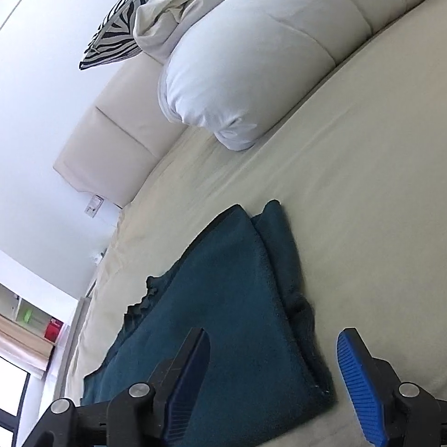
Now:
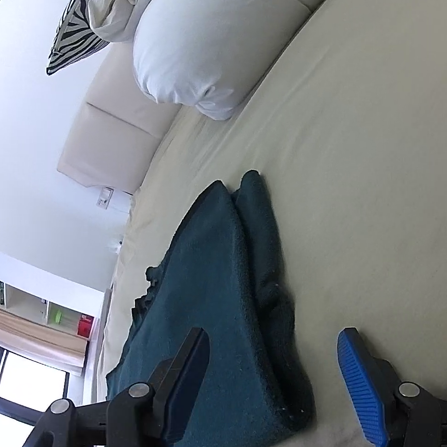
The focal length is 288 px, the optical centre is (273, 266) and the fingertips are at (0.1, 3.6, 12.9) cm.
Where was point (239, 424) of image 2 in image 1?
[260, 410]
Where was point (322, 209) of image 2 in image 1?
[339, 240]
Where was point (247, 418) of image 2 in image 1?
[271, 403]
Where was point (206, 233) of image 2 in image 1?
[224, 249]
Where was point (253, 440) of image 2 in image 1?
[276, 422]
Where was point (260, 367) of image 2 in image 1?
[293, 354]
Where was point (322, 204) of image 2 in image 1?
[339, 236]
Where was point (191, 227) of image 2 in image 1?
[208, 243]
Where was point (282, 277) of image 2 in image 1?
[303, 289]
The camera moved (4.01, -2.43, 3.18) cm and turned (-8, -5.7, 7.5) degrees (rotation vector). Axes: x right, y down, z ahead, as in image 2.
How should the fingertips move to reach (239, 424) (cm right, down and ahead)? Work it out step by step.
Same point in image 1: (260, 410)
Lens distortion: large, but it has little effect on this depth
Corrected for the turn = (260, 410) rotated by (8, 5.7, -7.5) degrees = (304, 362)
Disparity in x = 304 − 239 = 65 px
Pixels from centre = 304 − 273 = 31 px
Depth = (focal length × move right − pixels from centre × move ahead) / disparity = (288 × 4.01 − 31 × 3.18) / 65 = (1154.88 − 98.58) / 65 = 1056.3 / 65 = 16.3 cm
Right of the camera ≈ -2.2 cm
Down from the camera ≈ 10.2 cm
From the fingertips = (right, down, depth) − fingertips = (-2.2, 10.2, 16.3) − (0.1, 3.6, 12.9) = (-2.3, 6.6, 3.4) cm
Between the fingers? no
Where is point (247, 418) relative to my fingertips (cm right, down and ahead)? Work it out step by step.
Same point in image 1: (271, 403)
Lens distortion: large, but it has little effect on this depth
Corrected for the turn = (271, 403) rotated by (8, 5.7, -7.5) degrees = (314, 355)
Disparity in x = 314 − 247 = 67 px
Pixels from centre = 314 − 273 = 41 px
Depth = (focal length × move right − pixels from centre × move ahead) / disparity = (288 × 4.01 − 41 × 3.18) / 67 = (1154.88 − 130.38) / 67 = 1024.5 / 67 = 15.3 cm
Right of the camera ≈ -1.5 cm
Down from the camera ≈ 9.0 cm
From the fingertips = (right, down, depth) − fingertips = (-1.5, 9.0, 15.3) − (0.1, 3.6, 12.9) = (-1.6, 5.4, 2.4) cm
Between the fingers? no
